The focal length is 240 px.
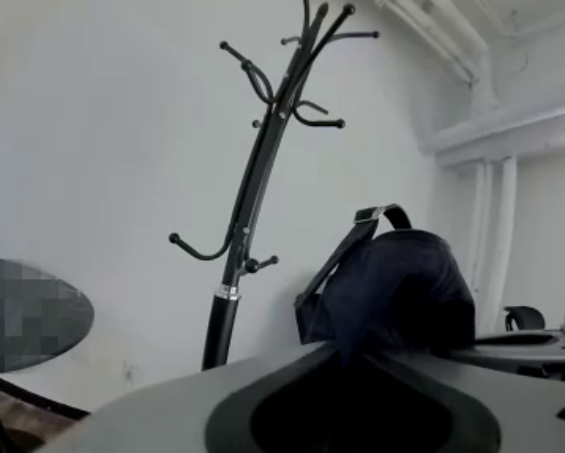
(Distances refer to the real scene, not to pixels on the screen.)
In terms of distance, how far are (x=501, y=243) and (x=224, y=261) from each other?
146.6cm

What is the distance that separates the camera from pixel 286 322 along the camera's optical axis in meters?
1.130

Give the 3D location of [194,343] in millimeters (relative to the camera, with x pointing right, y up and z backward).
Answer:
(-407, -514, -1021)

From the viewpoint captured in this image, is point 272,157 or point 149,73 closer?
point 272,157

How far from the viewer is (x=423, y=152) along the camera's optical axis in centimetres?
141.5

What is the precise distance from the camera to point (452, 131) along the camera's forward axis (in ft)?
3.994

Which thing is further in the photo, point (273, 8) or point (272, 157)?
point (273, 8)

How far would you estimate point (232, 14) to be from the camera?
1.071 metres

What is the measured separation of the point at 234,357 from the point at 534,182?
1954 millimetres

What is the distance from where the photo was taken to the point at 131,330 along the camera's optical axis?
95.4 centimetres

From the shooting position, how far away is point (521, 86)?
0.931 metres

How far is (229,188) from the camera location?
1075 millimetres

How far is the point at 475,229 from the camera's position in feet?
3.740

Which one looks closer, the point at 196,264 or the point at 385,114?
the point at 196,264

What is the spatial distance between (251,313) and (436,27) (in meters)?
2.121

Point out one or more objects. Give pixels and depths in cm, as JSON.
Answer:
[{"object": "stand", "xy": [254, 187], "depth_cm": 46.0}, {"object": "bag", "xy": [390, 281], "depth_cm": 9.9}]

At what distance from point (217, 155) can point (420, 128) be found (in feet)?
4.406

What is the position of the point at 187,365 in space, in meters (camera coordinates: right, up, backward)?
(-0.455, -0.618, -1.005)
